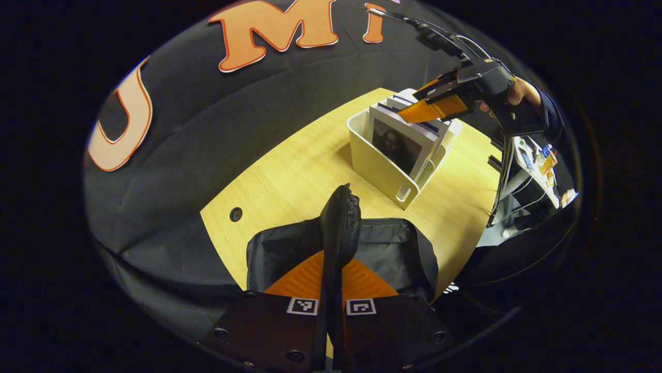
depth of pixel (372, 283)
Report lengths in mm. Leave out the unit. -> 90
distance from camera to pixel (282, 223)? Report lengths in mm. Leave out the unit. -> 460
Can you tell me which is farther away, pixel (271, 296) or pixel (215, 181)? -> pixel (215, 181)
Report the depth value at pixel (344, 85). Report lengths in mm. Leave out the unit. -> 559
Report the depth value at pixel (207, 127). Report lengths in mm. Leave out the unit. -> 333
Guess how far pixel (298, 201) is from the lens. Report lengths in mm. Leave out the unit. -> 489
